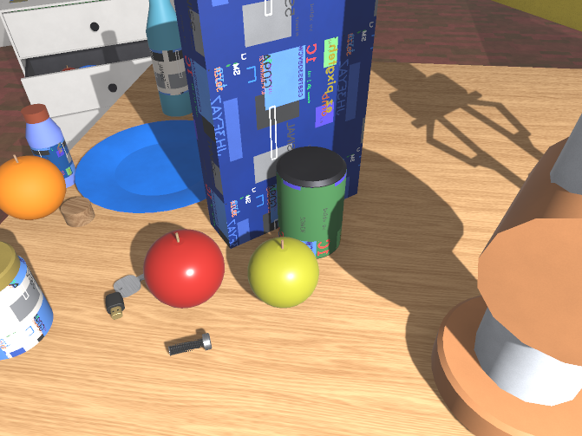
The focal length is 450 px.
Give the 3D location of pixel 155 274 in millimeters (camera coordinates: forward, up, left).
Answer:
(423, -53, 128)

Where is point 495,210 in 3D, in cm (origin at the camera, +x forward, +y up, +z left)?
(58.3, 1.0, -26.1)

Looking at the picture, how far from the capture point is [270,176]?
502mm

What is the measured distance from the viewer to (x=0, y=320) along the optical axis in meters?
0.386

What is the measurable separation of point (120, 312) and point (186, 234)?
0.342ft

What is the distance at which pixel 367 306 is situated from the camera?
46.6cm

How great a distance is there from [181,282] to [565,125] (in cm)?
67.3

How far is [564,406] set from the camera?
34.9 cm

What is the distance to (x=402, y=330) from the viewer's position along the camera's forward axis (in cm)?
44.4

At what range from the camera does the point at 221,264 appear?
44.9cm

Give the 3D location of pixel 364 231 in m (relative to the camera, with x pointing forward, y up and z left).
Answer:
(0.554, -0.016, -0.090)

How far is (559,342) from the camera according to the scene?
28.1 cm

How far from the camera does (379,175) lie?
643mm

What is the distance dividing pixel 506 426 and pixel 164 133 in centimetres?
60.3

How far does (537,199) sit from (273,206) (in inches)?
12.28

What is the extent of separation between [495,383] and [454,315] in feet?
0.223

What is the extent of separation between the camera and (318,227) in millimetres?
482
